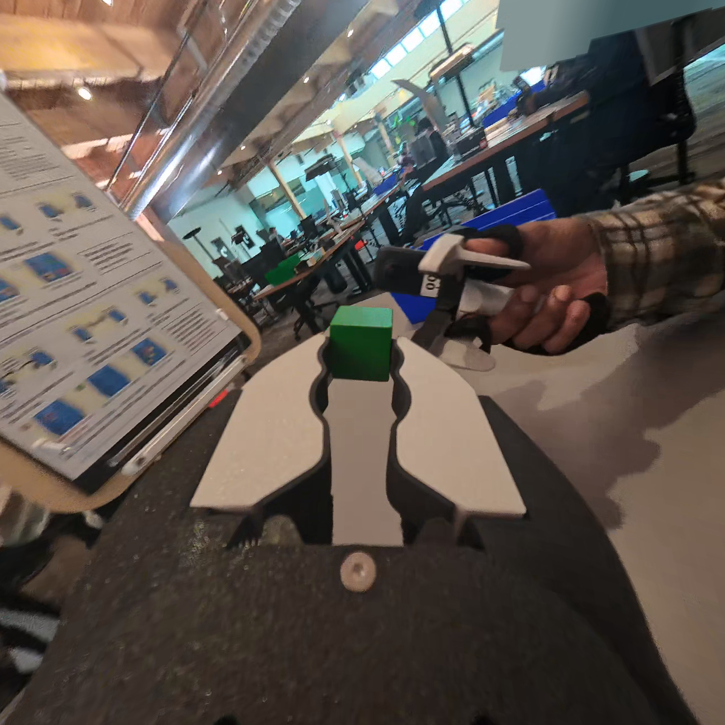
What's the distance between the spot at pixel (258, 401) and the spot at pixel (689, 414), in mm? Roughly 341 millimeters in a straight line.
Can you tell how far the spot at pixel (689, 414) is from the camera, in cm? Depth: 25.0 centimeters.
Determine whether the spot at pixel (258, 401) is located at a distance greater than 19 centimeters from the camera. No
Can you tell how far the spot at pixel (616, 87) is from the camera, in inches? I'd estimate 52.3 inches.
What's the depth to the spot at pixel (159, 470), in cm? Roughly 6.8 centimeters.
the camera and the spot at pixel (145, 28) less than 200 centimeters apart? No
